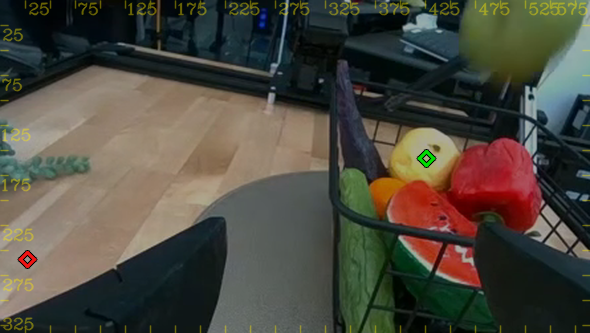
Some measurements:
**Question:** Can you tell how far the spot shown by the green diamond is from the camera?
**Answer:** I'd say 41.9 cm.

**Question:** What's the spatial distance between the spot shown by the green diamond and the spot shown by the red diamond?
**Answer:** Close to 35.0 cm.

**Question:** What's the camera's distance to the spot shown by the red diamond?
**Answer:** I'd say 32.3 cm.

